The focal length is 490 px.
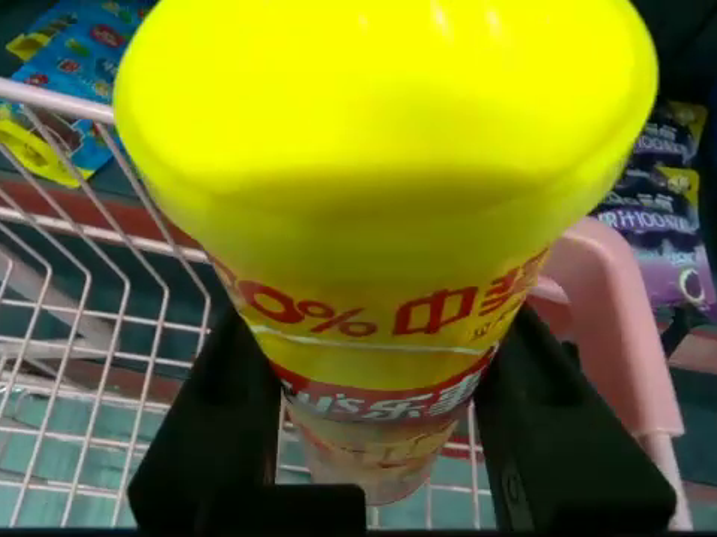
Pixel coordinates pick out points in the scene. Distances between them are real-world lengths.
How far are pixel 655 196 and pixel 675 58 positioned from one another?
17.5 cm

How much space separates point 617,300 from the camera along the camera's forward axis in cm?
17.6

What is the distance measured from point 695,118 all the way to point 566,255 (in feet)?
1.52

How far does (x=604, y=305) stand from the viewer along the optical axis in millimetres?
181

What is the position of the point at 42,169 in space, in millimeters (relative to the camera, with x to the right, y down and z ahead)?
(-251, -79, 374)

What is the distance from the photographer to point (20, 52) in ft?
1.43

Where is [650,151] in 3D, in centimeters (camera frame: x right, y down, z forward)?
(29.5, -11.8, 50.9)

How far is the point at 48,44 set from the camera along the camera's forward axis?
43.6 cm

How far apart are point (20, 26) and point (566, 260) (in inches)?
21.89

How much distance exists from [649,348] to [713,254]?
1.276 ft

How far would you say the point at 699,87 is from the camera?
560 millimetres

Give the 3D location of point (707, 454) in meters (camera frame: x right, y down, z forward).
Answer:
(0.562, 0.301, 0.808)

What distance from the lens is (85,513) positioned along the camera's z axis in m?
0.73

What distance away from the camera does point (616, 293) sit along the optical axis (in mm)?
177

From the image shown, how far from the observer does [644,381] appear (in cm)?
16.2

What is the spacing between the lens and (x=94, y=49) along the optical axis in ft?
1.45

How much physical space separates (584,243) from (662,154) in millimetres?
407
